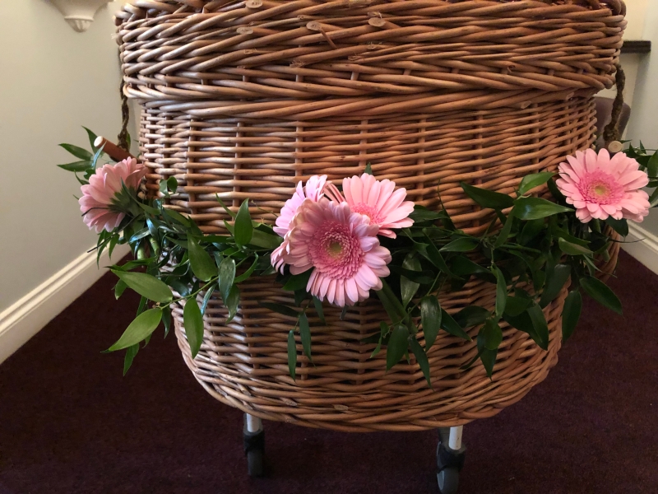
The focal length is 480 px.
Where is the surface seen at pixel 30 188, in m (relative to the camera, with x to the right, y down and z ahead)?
(-0.74, -0.14, 1.17)

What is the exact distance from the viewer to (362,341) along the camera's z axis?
1.39ft

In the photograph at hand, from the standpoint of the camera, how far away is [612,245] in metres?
0.52

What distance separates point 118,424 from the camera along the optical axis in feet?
2.93

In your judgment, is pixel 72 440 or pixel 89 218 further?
pixel 72 440

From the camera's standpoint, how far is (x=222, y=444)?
0.85m

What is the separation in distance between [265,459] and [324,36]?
687 mm

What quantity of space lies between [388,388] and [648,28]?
63.9 inches

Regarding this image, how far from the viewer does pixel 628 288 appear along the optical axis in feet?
4.40

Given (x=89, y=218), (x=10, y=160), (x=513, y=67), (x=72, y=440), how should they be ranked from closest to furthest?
1. (x=513, y=67)
2. (x=89, y=218)
3. (x=72, y=440)
4. (x=10, y=160)

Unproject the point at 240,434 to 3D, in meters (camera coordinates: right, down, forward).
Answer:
(-0.16, 0.34, 0.88)

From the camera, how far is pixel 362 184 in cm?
35

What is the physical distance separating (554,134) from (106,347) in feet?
3.44

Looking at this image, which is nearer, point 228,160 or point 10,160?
point 228,160

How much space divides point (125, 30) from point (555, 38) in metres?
0.38

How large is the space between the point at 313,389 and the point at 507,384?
0.69 ft

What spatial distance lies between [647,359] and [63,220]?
1.51m

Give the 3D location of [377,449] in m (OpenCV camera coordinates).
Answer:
(0.08, 0.35, 0.83)

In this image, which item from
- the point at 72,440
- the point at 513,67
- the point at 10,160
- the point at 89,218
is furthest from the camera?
the point at 10,160

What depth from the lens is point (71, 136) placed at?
1315 millimetres

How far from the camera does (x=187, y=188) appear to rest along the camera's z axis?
0.42 meters

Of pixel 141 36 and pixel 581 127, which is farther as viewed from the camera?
pixel 581 127

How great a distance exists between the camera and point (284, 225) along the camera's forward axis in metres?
0.35
